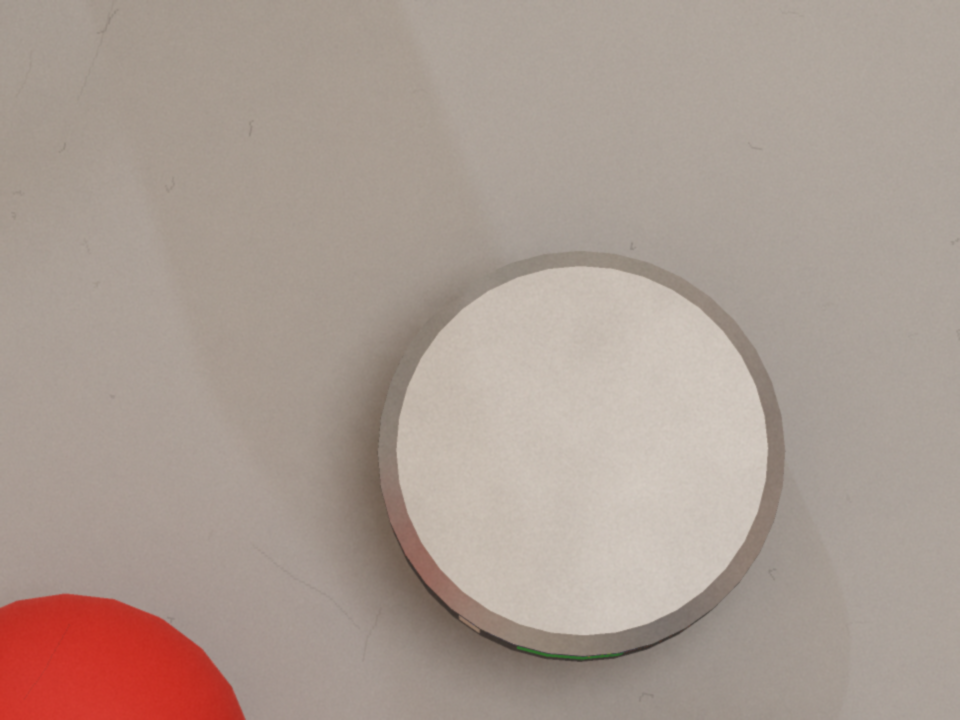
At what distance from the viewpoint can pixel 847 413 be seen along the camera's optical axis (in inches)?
26.21

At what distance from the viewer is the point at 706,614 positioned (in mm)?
647

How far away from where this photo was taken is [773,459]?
0.63 meters

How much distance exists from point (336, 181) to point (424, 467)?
0.08 meters

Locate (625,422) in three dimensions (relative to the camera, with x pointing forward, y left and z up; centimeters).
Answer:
(63.0, -3.0, -1.3)

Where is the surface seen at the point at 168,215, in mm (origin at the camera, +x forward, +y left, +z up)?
(672, 69, 32)

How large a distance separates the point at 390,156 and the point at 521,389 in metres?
0.07

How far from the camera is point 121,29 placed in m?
0.68

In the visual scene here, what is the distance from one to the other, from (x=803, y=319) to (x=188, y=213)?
0.14 meters

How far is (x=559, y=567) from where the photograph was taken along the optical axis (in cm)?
62.6

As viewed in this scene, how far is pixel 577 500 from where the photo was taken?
62.8 centimetres

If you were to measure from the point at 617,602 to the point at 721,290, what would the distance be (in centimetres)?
8.3

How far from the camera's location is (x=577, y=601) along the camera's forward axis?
62.5cm

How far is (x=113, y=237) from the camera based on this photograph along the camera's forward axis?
0.67 meters

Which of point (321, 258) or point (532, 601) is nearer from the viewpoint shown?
point (532, 601)

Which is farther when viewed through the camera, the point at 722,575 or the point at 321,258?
the point at 321,258

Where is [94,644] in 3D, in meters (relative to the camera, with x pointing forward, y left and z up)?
(0.598, 0.076, -0.056)

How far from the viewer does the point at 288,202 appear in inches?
26.49

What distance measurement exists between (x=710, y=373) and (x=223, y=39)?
0.450 feet

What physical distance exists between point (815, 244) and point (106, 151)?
0.16 m
